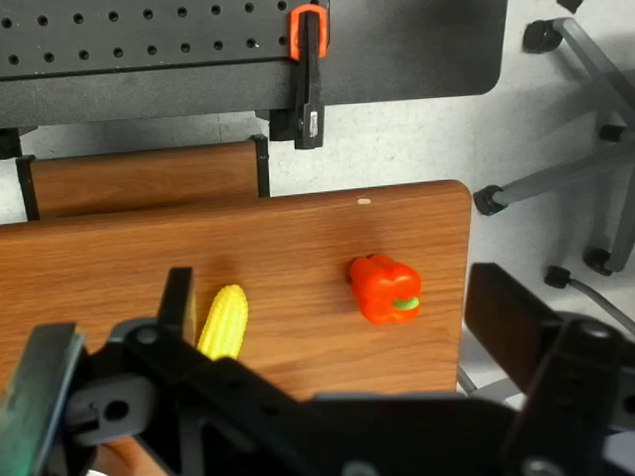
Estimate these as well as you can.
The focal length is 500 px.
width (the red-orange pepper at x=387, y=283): 0.05 metres
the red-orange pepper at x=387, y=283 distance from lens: 0.38 metres
